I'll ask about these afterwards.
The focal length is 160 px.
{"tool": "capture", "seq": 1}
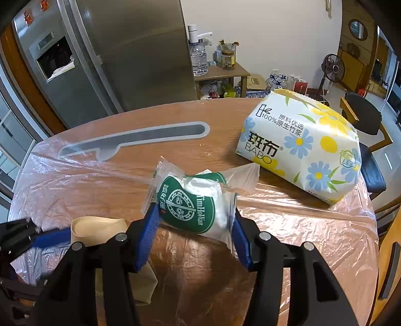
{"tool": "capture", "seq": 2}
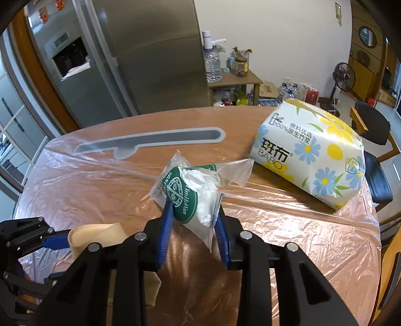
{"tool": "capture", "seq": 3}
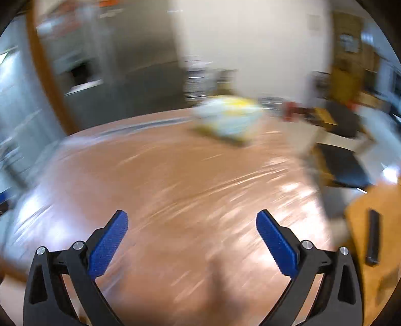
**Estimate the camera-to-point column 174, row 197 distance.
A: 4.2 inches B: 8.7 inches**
B

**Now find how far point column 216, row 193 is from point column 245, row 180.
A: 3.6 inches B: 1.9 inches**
B

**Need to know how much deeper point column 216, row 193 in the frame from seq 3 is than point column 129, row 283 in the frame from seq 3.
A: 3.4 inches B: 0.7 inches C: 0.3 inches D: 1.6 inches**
A

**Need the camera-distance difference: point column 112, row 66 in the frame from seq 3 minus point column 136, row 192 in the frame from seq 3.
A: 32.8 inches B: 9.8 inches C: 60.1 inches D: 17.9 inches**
D

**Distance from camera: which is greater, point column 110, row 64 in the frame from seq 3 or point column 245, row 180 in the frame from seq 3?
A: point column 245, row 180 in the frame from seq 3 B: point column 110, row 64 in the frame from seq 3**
B

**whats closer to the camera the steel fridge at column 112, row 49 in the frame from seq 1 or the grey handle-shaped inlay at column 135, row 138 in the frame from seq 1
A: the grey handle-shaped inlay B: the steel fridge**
A

